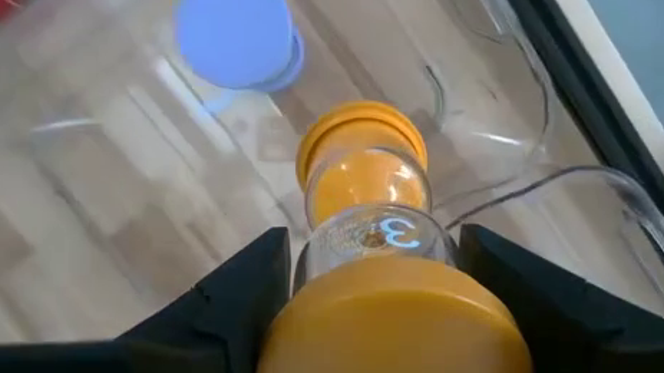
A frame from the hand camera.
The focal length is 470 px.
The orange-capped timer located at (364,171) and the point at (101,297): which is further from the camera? point at (101,297)
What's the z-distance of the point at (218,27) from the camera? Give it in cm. 16.9
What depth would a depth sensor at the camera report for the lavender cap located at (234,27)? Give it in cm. 16.9
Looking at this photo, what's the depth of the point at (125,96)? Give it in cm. 27.6
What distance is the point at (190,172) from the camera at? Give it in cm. 28.4
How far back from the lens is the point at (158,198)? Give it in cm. 28.8
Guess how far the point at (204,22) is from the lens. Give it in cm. 16.9
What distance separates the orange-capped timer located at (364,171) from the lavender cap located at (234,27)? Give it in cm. 8.4
